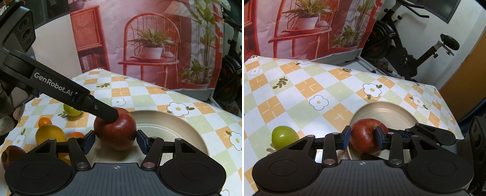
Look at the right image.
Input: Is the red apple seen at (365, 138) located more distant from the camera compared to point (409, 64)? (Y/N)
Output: N
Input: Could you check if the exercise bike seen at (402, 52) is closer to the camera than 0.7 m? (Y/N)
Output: N
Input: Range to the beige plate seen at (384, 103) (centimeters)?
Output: The camera is 26.8 cm from the beige plate seen at (384, 103).
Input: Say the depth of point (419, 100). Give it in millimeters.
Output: I'd say 380 mm.
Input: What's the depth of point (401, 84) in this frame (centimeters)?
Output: 40.8 cm or so.
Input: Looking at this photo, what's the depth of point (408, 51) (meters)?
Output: 1.216 m.
